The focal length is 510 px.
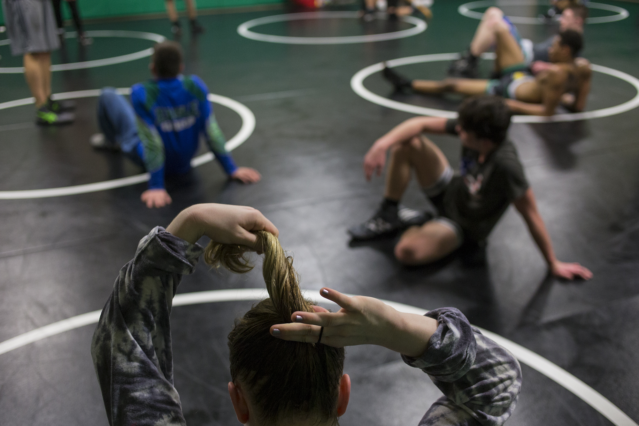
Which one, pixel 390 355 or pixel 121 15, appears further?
pixel 121 15

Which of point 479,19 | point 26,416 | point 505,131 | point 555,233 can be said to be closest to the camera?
point 26,416

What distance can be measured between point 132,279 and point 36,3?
441cm

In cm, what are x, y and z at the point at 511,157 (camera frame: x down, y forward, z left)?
(-27, 247, -93)

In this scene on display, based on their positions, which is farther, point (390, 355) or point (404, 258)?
point (404, 258)

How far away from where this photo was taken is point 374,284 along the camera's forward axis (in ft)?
8.31

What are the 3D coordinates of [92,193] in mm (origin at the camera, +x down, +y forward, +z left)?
(-129, 3389, 1508)

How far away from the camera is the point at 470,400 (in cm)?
98

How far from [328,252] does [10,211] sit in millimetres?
2032

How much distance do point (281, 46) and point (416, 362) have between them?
6836 millimetres

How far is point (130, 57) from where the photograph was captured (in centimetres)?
672

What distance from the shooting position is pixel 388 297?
8.00 feet

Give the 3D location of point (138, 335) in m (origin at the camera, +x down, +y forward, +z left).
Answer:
(0.25, 1.04, 0.37)

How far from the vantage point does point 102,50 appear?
7.14 metres

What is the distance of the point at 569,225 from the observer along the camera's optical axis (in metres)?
3.00

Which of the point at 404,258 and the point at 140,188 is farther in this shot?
the point at 140,188

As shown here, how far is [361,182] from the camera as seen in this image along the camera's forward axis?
3.54 meters

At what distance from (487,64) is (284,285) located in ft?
20.5

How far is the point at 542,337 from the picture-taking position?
220 cm

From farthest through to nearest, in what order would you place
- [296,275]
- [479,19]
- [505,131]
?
[479,19] → [505,131] → [296,275]

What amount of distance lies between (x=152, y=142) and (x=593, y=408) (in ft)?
8.93

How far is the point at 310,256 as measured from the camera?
9.00 feet

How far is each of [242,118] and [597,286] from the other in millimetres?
3205
